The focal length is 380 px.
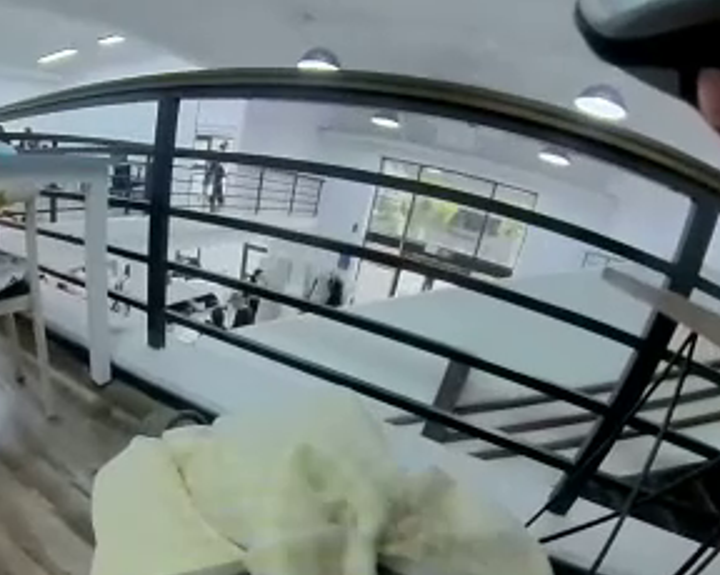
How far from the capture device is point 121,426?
899 millimetres

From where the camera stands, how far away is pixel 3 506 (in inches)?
20.64

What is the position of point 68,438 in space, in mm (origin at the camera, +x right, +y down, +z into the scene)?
(-793, 377, 787)

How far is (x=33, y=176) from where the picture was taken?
712 millimetres

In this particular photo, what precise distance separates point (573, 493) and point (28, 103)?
2331 millimetres

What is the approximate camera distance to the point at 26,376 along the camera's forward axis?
979 mm

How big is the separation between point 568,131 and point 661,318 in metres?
0.43

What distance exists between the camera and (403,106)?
2.698ft

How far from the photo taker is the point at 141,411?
3.252 feet

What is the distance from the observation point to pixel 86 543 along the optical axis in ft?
1.73

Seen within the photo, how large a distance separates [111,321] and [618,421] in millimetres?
1685

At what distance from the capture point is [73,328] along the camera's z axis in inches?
47.13

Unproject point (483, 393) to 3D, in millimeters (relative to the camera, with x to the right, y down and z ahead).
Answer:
(765, 620, 2197)

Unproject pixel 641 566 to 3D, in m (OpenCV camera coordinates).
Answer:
(0.765, 0.662, 0.696)

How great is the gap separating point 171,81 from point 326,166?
1.748 ft

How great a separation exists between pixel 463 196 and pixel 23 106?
1.74 m

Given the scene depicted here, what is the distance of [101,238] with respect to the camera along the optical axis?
3.148ft
